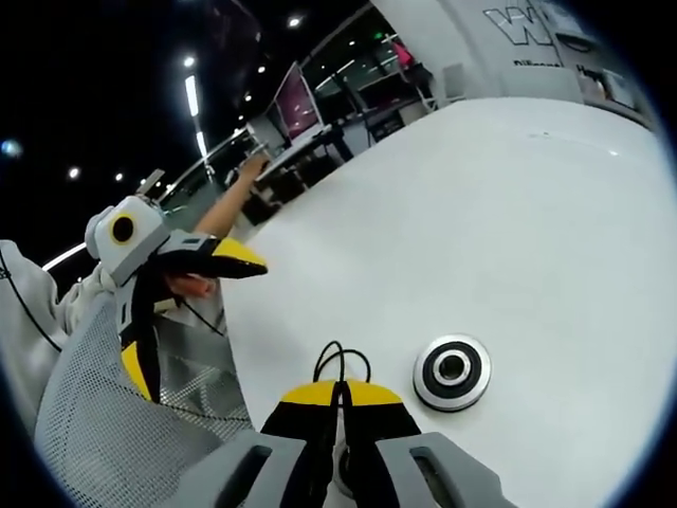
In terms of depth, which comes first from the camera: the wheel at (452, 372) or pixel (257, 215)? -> wheel at (452, 372)
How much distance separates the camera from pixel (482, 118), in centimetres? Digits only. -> 40.5
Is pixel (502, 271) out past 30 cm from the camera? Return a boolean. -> false
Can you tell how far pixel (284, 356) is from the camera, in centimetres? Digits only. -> 18.4
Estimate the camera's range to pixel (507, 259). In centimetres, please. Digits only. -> 13.8
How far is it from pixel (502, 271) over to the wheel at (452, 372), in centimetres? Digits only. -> 9.0
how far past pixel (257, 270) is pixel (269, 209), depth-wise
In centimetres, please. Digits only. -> 321.0
